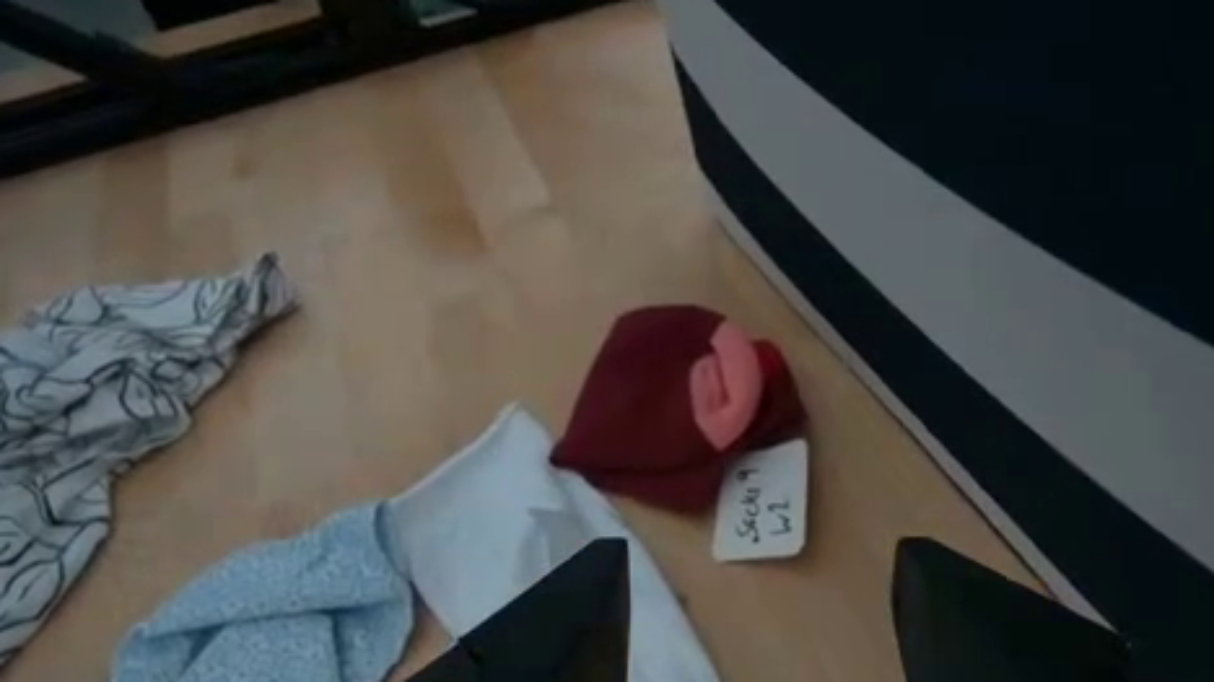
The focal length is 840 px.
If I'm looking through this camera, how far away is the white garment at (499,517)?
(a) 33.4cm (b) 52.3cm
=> a
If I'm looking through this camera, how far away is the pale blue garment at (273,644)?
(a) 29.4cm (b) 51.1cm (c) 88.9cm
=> a
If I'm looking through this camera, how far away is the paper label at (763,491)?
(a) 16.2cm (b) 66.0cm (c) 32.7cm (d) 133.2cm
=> c
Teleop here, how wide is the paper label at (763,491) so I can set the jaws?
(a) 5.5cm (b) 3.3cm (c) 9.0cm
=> b
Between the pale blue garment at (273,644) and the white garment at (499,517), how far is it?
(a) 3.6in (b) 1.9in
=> a
